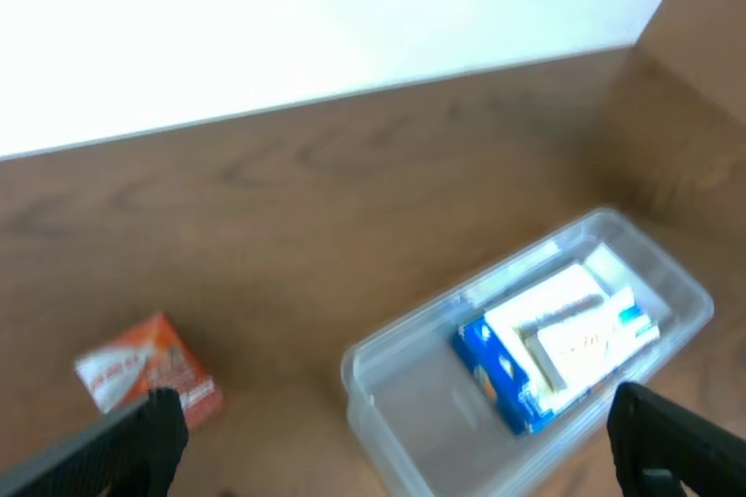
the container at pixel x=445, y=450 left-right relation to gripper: Right.
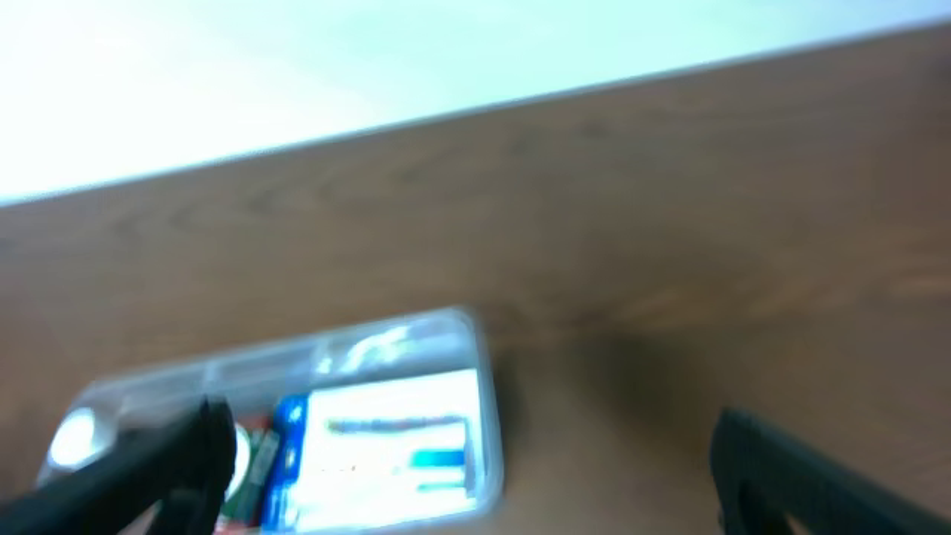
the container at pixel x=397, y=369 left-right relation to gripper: Left.
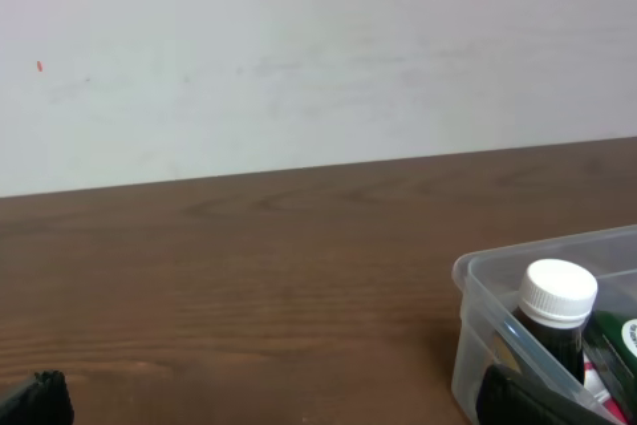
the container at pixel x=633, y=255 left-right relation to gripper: Right.
